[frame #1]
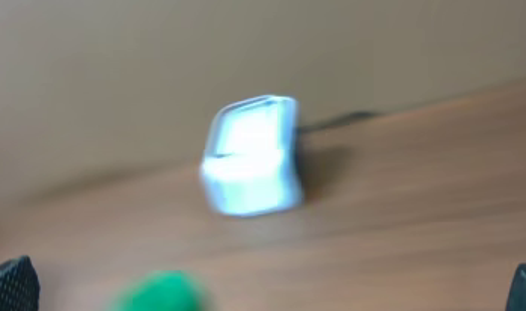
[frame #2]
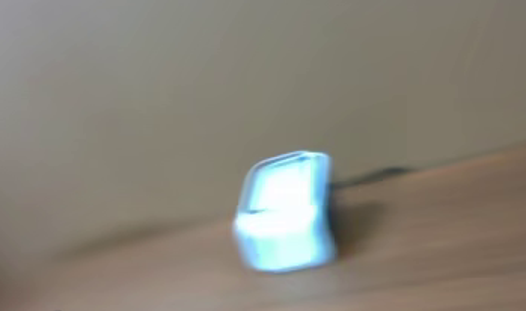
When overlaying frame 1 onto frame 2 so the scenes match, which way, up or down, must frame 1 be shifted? down
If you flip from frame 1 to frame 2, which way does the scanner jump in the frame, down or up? down
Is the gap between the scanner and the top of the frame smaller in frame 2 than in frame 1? no
